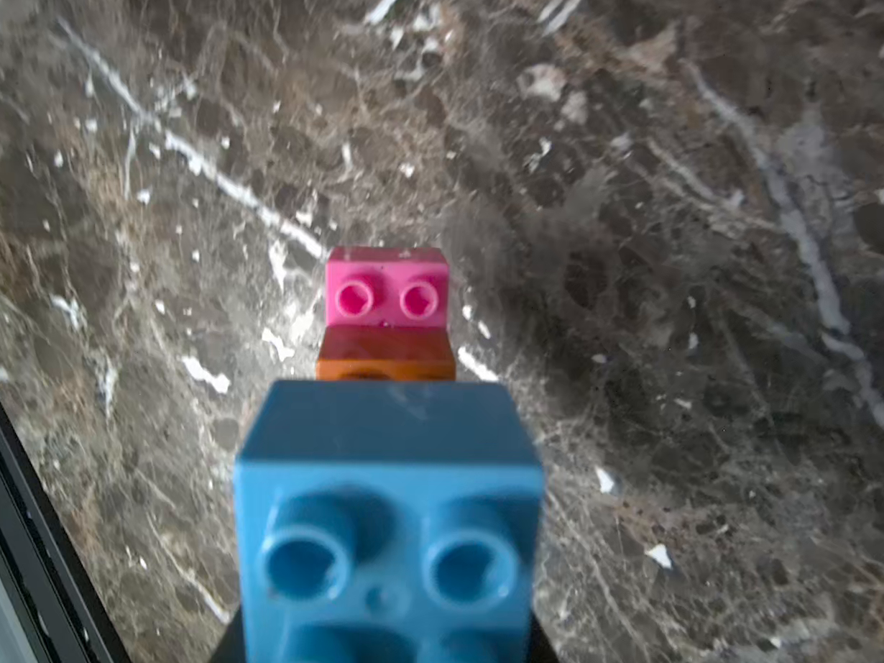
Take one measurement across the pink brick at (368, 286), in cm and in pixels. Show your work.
Physical size ≈ 3.1 cm
Edges: (326, 285), (447, 288)
Size in pixels = √((447 − 326)² + (288 − 285)²) = 121 px
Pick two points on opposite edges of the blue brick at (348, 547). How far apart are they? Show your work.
Physical size ≈ 3.2 cm
Edges: (239, 547), (535, 547)
Size in pixels = 535 − 239 = 296 px
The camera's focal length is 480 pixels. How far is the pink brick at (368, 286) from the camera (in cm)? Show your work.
Distance from the camera = focal length × physical size ÷ size in pixels = 480 × 3.1 ÷ 121 = 12.3 cm
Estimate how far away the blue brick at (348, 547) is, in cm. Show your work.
Distance from the camera = focal length × physical size ÷ size in pixels = 480 × 3.2 ÷ 296 = 5.2 cm
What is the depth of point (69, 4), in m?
0.273
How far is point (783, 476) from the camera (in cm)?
15.5
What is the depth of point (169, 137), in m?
0.247
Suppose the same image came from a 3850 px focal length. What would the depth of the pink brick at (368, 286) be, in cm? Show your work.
Distance from the camera = focal length × physical size ÷ size in pixels = 3850 × 3.1 ÷ 121 = 98.6 cm
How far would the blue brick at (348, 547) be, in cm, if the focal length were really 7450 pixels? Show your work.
Distance from the camera = focal length × physical size ÷ size in pixels = 7450 × 3.2 ÷ 296 = 80.5 cm
